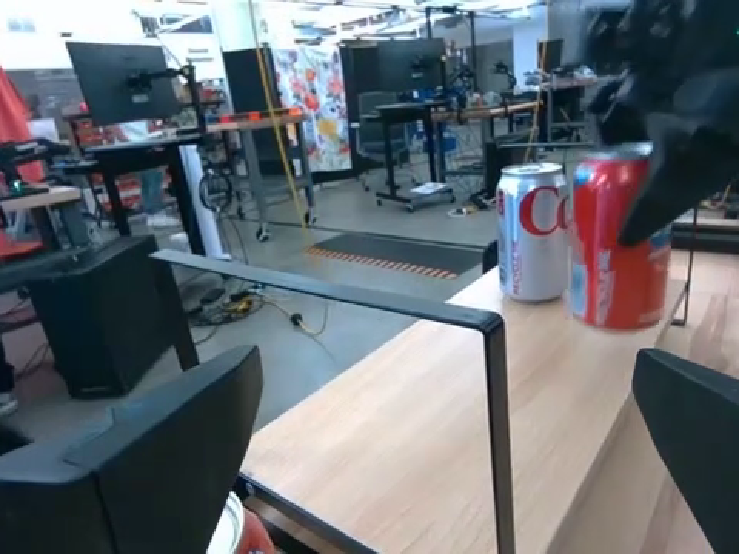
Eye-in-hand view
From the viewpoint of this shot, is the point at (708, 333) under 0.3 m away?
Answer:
No.
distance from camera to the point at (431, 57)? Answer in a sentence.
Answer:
I'd say 4.23 m.
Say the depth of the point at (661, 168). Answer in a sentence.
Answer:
I'd estimate 0.27 m.
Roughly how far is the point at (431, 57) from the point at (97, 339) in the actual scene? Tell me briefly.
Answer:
3.41 m or so.
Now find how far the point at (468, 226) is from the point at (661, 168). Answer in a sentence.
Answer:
I get 3.33 m.
